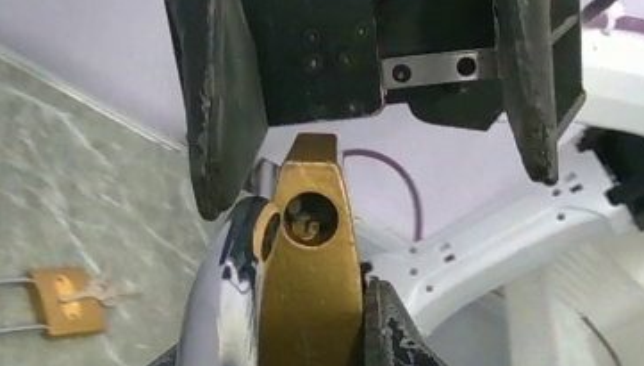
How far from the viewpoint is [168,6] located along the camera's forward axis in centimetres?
19.6

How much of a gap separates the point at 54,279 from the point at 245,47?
1.450 feet

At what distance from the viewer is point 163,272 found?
2.255 ft

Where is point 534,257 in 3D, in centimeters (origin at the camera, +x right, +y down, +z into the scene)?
(15.5, 5.5, 55.5)

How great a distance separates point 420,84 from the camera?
242 millimetres

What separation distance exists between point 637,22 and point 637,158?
0.113m

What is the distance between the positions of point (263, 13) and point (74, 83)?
597mm

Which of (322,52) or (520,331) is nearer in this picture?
(322,52)

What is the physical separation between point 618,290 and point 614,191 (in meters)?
0.679

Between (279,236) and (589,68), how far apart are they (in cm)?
32.9

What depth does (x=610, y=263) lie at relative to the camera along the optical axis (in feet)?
3.731

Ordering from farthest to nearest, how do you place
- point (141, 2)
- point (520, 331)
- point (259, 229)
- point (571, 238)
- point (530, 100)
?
point (520, 331), point (141, 2), point (571, 238), point (530, 100), point (259, 229)

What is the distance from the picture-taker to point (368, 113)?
0.237 m

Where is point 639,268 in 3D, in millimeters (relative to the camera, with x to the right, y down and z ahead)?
(525, 141, 1244)

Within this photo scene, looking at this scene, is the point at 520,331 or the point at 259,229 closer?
the point at 259,229

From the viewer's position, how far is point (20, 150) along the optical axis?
0.674 meters

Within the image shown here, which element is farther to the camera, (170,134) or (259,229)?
(170,134)

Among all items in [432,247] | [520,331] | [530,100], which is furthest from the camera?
[520,331]

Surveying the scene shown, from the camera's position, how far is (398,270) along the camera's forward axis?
1.918 feet

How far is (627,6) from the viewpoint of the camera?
2.600 ft

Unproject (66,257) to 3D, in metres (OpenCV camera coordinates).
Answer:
(-0.206, 0.061, 0.632)

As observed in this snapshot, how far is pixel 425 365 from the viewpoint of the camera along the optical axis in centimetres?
9.7

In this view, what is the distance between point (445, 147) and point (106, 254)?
403 mm
